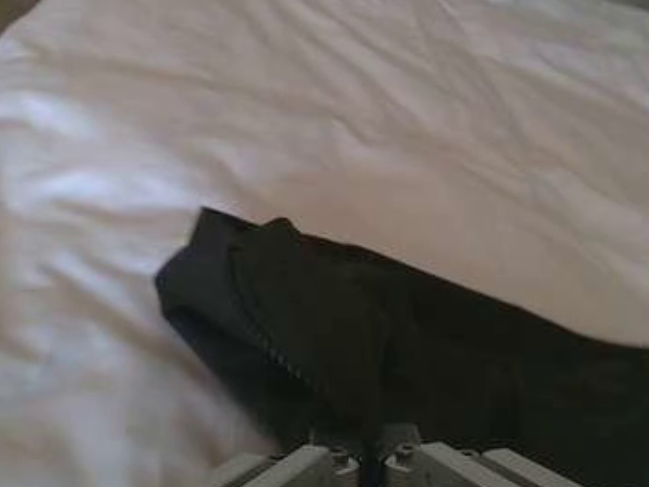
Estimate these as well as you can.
<question>distance camera point (329, 76)
Use cm.</question>
<answer>71.4 cm</answer>
<question>What's the distance from my viewpoint to point (576, 144)? Use cm.</question>
<answer>73.5 cm</answer>
<question>Estimate the distance between the camera and point (469, 318). Use cm.</question>
<answer>42.7 cm</answer>
<question>how about point (24, 351), is it farther than 60 cm from the camera
Answer yes or no.</question>
<answer>no</answer>
<question>Estimate depth: point (600, 183). Use cm.</question>
<answer>66.6 cm</answer>
<question>What's the range from the camera to point (201, 441)? Use cm.</question>
<answer>32.9 cm</answer>
